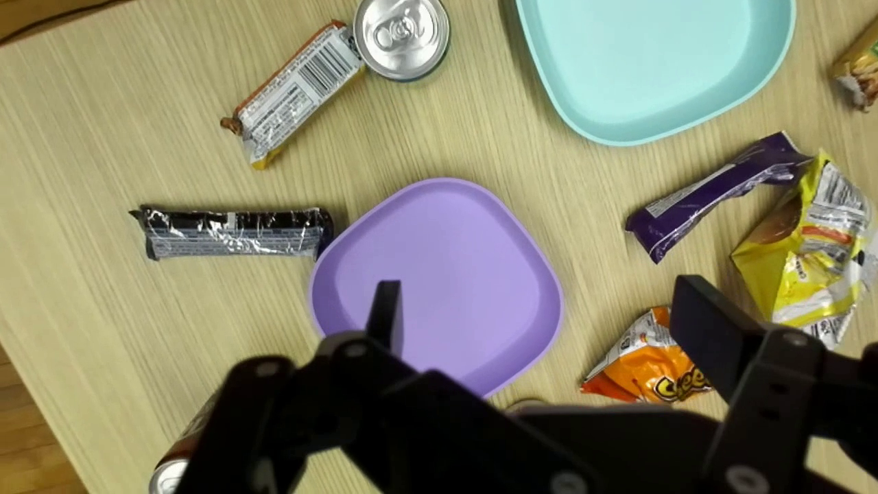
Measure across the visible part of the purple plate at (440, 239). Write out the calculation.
Actual span ~ 19.2 cm
Edge pixels: (339, 236), (560, 321)
Apparent span = sqrt((560 - 339)**2 + (321 - 236)**2) = 237 px
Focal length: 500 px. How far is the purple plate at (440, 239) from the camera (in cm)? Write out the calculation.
Distance = focal length * actual span / apparent span = 500 * 19.2 / 237 = 40.5 cm
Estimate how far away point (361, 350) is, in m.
0.11
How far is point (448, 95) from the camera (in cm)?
39.2
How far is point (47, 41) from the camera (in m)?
0.38
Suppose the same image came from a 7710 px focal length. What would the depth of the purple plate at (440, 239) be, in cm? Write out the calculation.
Distance = focal length * actual span / apparent span = 7710 * 19.2 / 237 = 624.6 cm
